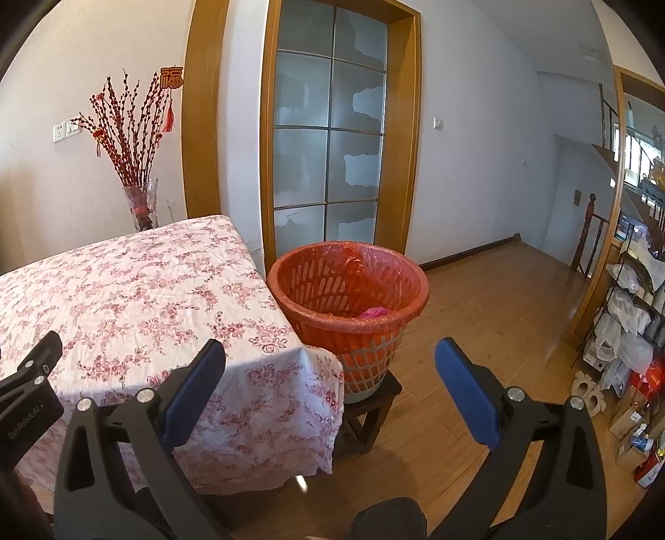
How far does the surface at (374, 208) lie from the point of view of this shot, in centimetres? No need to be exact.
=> Around 193 centimetres.
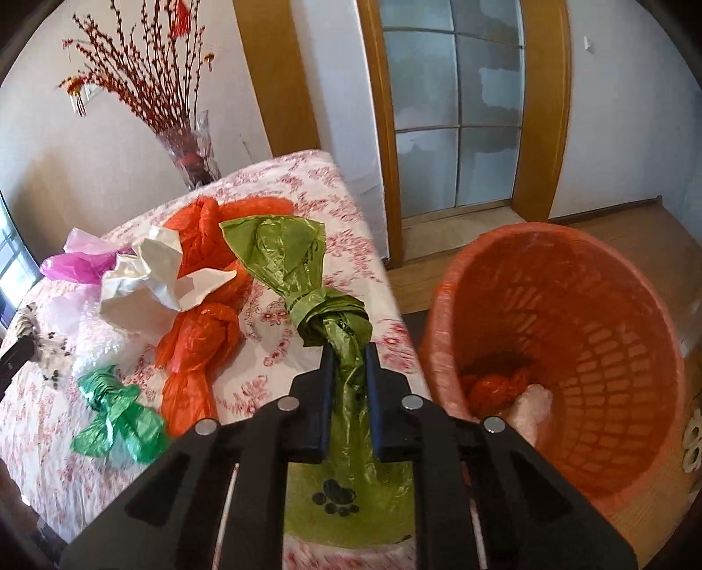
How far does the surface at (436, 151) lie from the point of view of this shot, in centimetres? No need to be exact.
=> Around 121 centimetres.
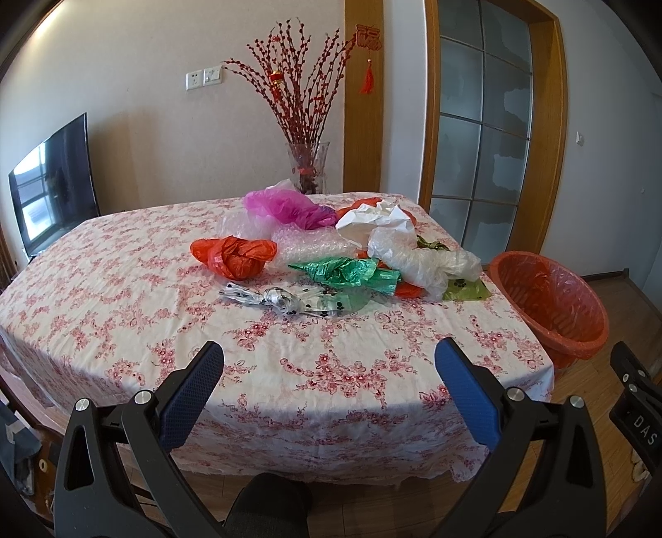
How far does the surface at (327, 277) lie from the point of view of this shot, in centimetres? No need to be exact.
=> Around 31 centimetres.
